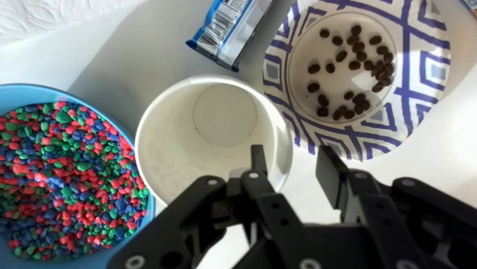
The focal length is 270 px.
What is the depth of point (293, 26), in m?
0.211
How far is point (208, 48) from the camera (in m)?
0.228
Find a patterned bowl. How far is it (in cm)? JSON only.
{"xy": [410, 74], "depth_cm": 23.9}
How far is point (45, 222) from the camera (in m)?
0.252
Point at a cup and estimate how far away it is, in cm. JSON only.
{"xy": [209, 140], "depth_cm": 26.6}
